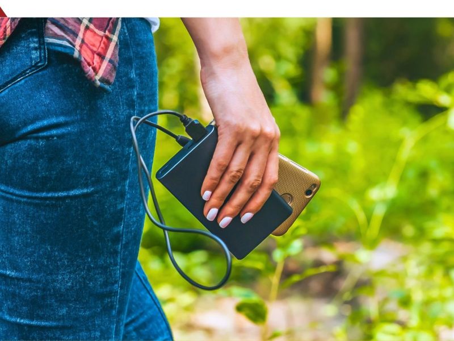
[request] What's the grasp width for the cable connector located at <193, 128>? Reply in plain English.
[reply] Looks like 16 mm.
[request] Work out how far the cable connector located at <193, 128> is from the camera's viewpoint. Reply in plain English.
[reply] I'd estimate 833 mm.
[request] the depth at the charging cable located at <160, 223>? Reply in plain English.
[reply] Estimated at 823 mm.
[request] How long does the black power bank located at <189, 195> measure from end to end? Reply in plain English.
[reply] Roughly 121 mm.
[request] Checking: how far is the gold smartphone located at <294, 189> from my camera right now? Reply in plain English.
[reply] It's about 897 mm away.
